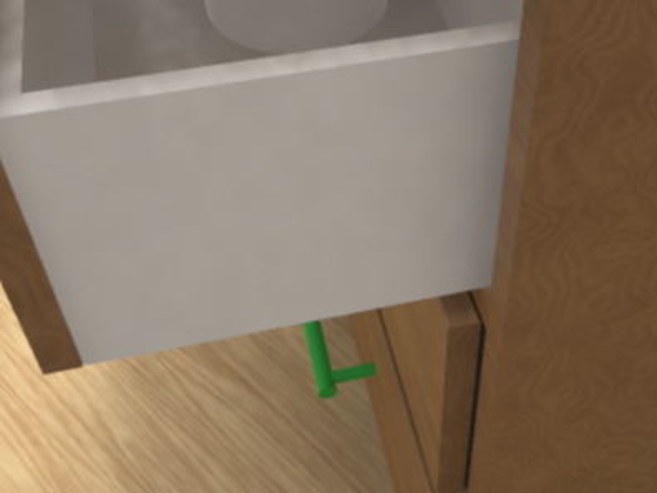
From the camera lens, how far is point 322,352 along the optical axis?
56.7 cm

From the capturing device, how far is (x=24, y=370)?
2.204ft

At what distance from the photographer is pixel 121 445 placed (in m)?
0.629

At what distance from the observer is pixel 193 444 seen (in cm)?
62.6

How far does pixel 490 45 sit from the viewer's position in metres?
0.245
